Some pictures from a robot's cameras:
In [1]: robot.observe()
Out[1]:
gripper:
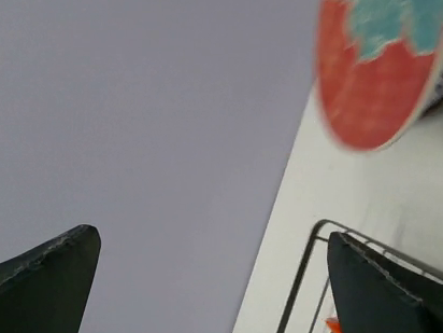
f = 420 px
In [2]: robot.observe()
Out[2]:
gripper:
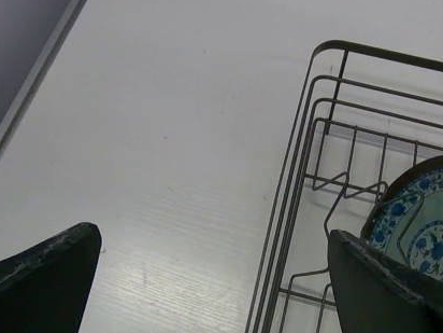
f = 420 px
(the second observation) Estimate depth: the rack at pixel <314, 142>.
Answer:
approx. 0.431 m
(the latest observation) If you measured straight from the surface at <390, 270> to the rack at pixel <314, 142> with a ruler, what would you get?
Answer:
approx. 0.339 m
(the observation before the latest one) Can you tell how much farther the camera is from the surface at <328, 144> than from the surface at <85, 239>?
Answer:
approx. 0.556 m
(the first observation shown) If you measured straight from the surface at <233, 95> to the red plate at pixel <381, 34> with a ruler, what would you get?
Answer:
approx. 0.394 m
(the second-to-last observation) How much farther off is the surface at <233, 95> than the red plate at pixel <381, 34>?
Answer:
approx. 0.374 m
